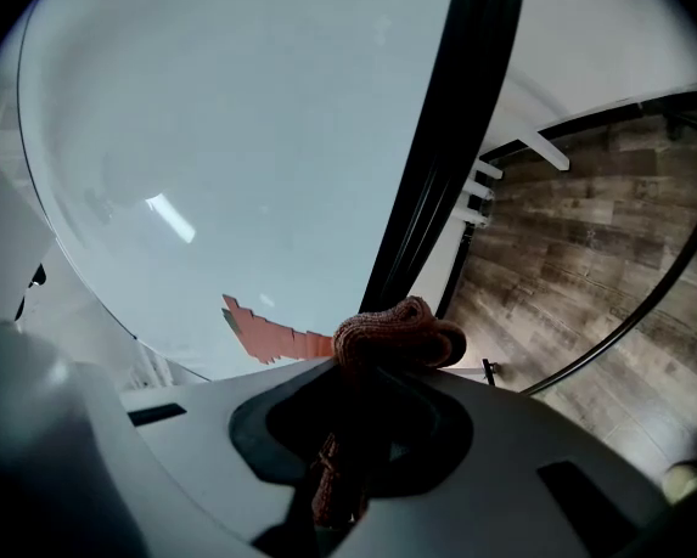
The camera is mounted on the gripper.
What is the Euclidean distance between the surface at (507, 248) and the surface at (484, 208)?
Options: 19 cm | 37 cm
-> 37 cm
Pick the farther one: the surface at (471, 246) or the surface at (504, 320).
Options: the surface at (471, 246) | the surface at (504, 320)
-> the surface at (471, 246)
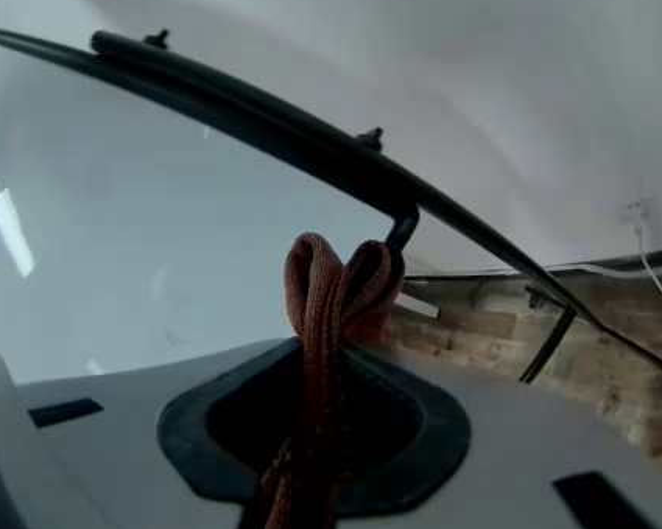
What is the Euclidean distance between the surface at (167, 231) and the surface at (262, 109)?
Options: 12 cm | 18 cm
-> 12 cm
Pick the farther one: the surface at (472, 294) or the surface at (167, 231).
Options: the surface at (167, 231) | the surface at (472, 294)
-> the surface at (472, 294)
